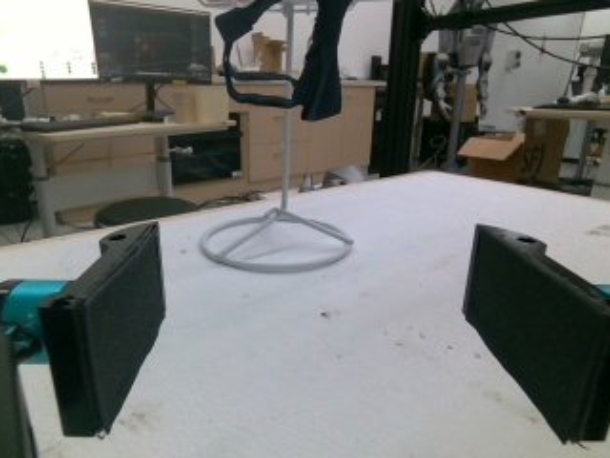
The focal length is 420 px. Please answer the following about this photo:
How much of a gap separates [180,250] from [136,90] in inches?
93.89

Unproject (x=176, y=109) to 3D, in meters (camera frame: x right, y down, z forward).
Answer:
(-0.519, -0.479, 1.628)

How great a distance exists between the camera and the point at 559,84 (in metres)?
4.805

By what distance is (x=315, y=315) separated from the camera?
264mm

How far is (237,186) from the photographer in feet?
10.218

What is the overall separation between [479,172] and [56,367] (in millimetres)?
2433

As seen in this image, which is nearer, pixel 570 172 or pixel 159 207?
pixel 159 207

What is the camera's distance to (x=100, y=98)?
2.285 m

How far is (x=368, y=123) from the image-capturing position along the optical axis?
3649 millimetres

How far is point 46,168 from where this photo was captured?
1563 millimetres

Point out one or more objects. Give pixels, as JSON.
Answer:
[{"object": "white wire display stand", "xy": [281, 237]}, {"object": "dark bow tie", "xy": [321, 77]}]

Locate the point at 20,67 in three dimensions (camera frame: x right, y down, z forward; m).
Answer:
(-1.009, -0.571, 1.384)

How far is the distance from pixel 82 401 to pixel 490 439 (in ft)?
0.551

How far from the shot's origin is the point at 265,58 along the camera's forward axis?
10.360 feet

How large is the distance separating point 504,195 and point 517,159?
1872 millimetres

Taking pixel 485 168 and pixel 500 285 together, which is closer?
pixel 500 285

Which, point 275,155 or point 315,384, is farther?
point 275,155

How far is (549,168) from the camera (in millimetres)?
2403
